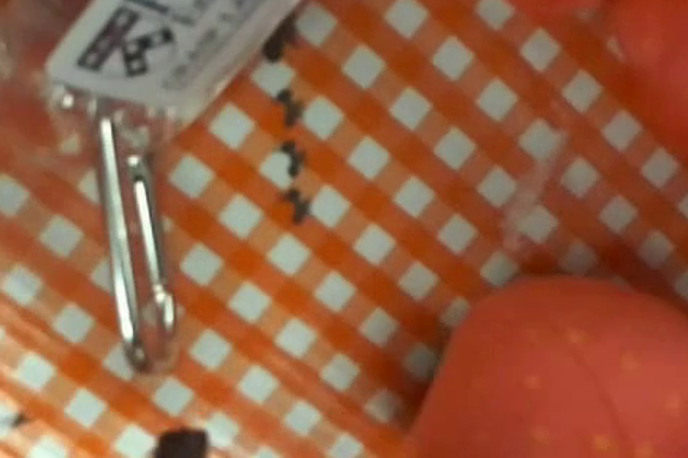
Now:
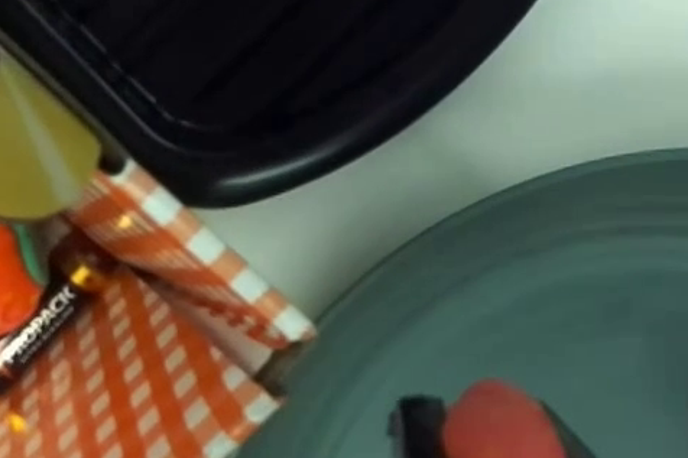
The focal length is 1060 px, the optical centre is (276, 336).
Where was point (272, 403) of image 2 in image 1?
out of view
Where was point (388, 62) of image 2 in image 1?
out of view
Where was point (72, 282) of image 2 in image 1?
out of view
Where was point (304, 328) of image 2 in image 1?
out of view
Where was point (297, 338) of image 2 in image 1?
out of view
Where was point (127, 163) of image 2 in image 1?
out of view
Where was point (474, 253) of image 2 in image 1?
out of view
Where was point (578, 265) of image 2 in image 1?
out of view
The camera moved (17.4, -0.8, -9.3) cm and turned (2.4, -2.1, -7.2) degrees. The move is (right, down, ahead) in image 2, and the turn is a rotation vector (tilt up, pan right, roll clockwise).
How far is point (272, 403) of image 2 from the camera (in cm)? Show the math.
In image 1: out of view, so can't triangulate
Estimated depth ≈ 19.5 cm
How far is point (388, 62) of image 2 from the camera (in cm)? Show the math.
In image 1: out of view, so can't triangulate
Estimated depth ≈ 25.8 cm
